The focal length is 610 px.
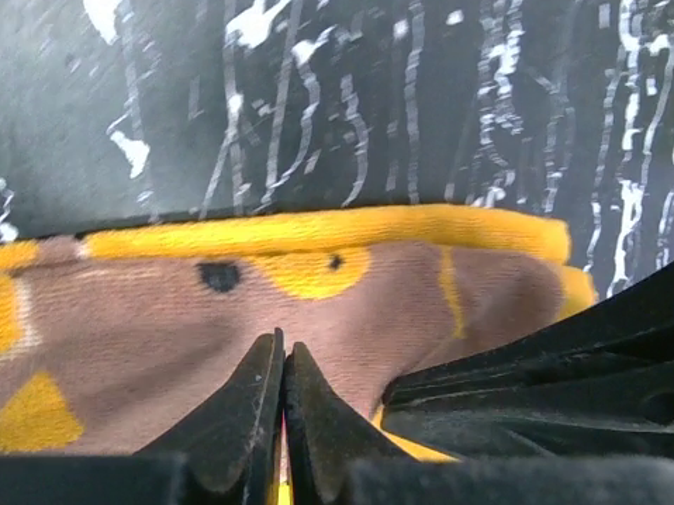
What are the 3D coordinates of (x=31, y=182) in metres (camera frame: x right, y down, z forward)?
(-0.068, -0.016, 0.131)

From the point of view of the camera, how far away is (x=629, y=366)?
16.4 centimetres

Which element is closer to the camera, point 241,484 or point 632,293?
point 241,484

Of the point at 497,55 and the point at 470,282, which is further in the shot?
the point at 497,55

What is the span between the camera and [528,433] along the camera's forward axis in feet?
0.558

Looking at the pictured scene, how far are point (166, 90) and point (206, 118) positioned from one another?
0.013 metres

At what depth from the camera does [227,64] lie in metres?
0.157

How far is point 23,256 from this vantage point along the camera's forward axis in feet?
0.421

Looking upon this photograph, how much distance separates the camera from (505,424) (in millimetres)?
171

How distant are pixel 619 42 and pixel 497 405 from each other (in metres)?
0.202

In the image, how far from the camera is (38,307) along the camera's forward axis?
0.121 metres

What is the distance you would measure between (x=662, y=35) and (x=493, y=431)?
0.244m

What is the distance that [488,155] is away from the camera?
0.805 feet

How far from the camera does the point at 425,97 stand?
21.1cm

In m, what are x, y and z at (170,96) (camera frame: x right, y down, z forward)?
(-0.041, -0.038, 0.149)

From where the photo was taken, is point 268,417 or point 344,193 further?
point 344,193

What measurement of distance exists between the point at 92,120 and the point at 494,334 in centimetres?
15.0

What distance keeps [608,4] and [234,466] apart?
0.275m

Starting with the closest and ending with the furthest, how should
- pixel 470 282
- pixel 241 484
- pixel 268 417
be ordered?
pixel 241 484 → pixel 268 417 → pixel 470 282

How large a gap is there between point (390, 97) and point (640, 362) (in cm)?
10.7

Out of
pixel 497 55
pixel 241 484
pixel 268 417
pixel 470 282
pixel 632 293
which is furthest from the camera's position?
pixel 497 55

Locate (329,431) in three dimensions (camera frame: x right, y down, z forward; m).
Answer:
(-0.001, 0.026, 0.088)

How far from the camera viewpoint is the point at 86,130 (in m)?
0.136
